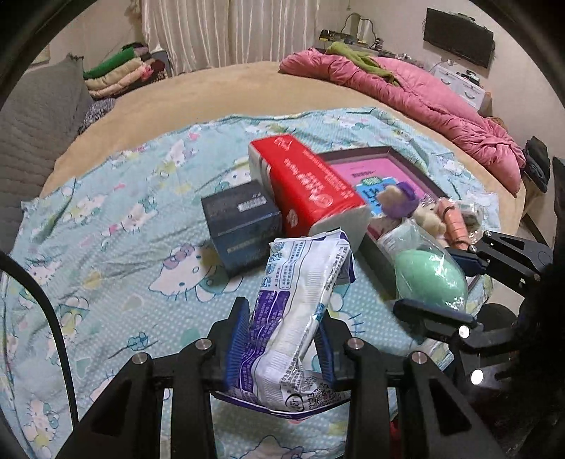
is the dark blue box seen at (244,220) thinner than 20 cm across yes
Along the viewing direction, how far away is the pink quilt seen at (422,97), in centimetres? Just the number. 60.5
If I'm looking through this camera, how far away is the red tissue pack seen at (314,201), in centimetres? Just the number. 19.4
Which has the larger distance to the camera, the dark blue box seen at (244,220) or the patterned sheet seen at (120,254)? patterned sheet
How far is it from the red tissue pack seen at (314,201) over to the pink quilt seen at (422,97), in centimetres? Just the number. 92.1
